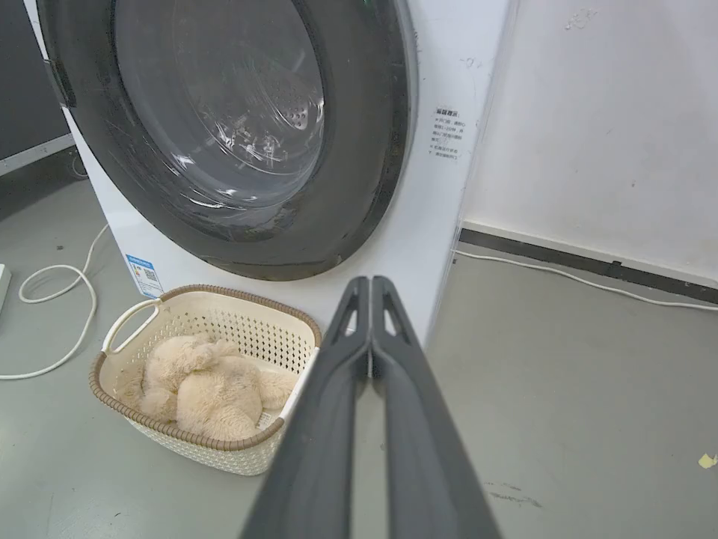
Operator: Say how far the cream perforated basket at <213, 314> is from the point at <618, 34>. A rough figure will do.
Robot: 36 in
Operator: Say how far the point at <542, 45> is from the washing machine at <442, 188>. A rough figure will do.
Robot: 22 in
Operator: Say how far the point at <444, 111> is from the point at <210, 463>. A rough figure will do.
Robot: 22 in
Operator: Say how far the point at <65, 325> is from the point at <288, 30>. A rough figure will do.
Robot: 30 in
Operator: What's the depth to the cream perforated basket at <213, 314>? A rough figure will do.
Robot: 26 in
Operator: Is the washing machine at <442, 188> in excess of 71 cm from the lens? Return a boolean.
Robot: False
